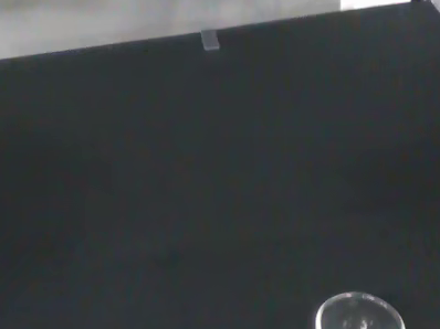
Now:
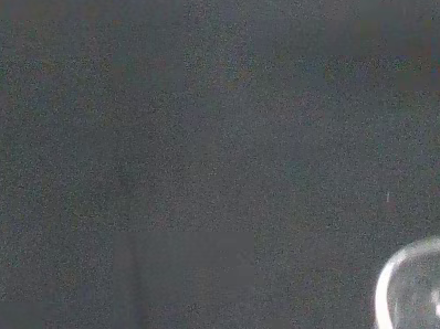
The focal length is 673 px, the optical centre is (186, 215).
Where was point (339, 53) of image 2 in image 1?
[305, 178]
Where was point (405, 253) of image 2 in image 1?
[328, 300]
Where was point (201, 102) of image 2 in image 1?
[216, 206]
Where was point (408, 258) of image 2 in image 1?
[330, 303]
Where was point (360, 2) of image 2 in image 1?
[319, 144]
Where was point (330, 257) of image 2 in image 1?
[295, 306]
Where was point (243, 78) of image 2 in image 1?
[243, 192]
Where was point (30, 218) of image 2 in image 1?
[110, 278]
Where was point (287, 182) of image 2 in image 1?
[271, 260]
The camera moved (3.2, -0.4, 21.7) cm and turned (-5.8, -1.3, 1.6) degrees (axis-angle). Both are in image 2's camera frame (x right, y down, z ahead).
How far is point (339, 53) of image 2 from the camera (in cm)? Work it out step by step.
In image 1: (305, 178)
Lens distortion: small
Without the rotation = (305, 178) rotated by (5.8, 1.3, -1.6) degrees = (320, 105)
Parallax in y = 105 − 53 = 52 px
Pixels from centre = 105 − 215 = -110 px
Depth = (focal length × move down − pixels from centre × move ahead) ÷ parallax = (673 × (-0.4) − (-110) × 21.7) ÷ 52 = (-269.2 − (-2387)) ÷ 52 = 2117.8 ÷ 52 = 40.7 cm
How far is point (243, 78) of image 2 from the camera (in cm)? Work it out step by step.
In image 1: (243, 192)
Lens distortion: small
Without the rotation = (243, 192) rotated by (5.8, 1.3, -1.6) degrees = (257, 121)
Parallax in y = 121 − 78 = 43 px
Pixels from centre = 121 − 215 = -94 px
Depth = (focal length × move down − pixels from centre × move ahead) ÷ parallax = (673 × (-0.4) − (-94) × 21.7) ÷ 43 = (-269.2 − (-2039.8)) ÷ 43 = 1770.6 ÷ 43 = 41.2 cm
